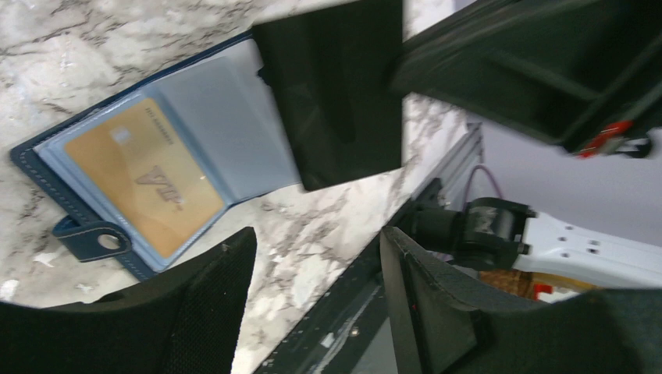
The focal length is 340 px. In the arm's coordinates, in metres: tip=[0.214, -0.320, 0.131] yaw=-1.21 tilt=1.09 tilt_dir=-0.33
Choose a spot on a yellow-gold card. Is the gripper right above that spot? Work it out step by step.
Yellow-gold card: pixel (132, 155)
Where the gripper would land: (187, 206)
Error right in the image ≈ -0.031 m
Error up in the image ≈ 0.033 m
Image right, in the arm's axes = (cos(yaw), sin(yaw)) = (cos(-1.21), sin(-1.21)) = (0.353, -0.936)
Image up, in the arm's axes = (-sin(yaw), cos(yaw)) = (0.936, 0.353)
Move = error right × image right + error up × image up = -0.031 × (0.353, -0.936) + 0.033 × (0.936, 0.353) = (0.020, 0.041) m
Target = tip + move = (0.214, -0.320) + (0.020, 0.041) = (0.234, -0.279) m
Length of the move = √(0.020² + 0.041²) = 0.046 m
Lined up (within 0.02 m)? 0.046 ≥ 0.02, so no
